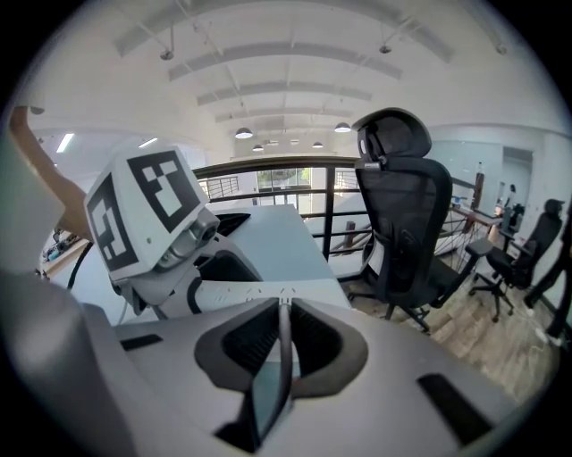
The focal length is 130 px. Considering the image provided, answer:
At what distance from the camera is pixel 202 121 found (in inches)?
135.99

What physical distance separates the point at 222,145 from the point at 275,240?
6.408 meters

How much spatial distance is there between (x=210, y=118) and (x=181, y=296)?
6091 mm

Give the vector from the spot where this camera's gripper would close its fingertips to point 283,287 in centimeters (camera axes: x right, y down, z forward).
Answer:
(0.1, 1.6, 4.5)

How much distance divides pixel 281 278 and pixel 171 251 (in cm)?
17.6

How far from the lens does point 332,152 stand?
219.13 inches

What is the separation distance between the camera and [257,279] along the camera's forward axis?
18.2 centimetres

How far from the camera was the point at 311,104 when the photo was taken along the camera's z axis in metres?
3.575

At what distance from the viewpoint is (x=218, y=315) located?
0.219ft

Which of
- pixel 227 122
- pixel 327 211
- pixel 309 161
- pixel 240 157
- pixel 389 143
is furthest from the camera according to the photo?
pixel 240 157

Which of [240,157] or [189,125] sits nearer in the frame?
[189,125]

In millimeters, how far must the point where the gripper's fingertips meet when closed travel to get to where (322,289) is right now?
64

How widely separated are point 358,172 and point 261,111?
517.9 centimetres

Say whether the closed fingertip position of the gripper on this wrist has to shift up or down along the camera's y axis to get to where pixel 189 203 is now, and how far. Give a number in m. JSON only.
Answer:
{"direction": "up", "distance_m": 0.075}

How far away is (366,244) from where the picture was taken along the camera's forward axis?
777 millimetres

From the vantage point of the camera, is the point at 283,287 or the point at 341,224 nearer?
the point at 283,287

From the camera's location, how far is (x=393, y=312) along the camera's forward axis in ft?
2.461

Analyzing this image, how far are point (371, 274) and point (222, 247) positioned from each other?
0.759 meters

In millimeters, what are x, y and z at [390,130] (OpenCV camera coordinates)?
(322, -314, 309)

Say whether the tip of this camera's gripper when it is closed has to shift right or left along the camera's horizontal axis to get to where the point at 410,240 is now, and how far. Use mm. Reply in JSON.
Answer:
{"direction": "right", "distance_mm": 495}

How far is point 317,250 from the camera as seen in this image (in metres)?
0.299

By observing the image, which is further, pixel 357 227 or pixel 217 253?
pixel 357 227

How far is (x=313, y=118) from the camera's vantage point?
13.989ft

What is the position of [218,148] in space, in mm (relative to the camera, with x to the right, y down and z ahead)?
(-2895, -3358, 4720)

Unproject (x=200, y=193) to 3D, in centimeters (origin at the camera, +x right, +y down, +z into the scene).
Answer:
(-8.2, -3.4, 11.1)

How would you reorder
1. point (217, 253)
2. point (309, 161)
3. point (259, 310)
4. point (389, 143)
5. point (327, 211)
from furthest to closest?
point (327, 211), point (309, 161), point (389, 143), point (217, 253), point (259, 310)

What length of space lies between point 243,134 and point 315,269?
4365 millimetres
